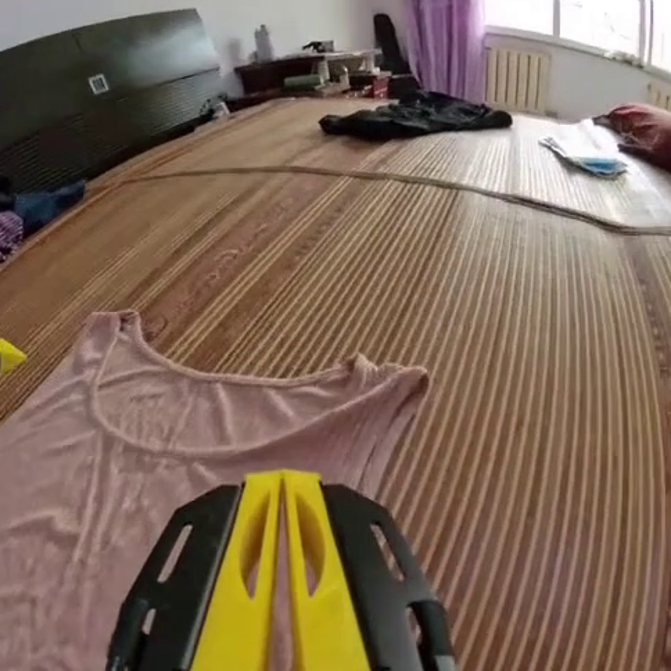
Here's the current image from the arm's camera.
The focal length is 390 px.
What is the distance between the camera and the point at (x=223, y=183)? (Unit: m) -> Somewhere near 0.773 metres.
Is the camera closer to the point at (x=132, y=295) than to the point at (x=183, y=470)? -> No.
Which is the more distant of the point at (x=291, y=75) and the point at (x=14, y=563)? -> I'd go with the point at (x=291, y=75).
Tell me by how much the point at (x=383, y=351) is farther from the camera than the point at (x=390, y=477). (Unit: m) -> It's 0.099 metres farther away.
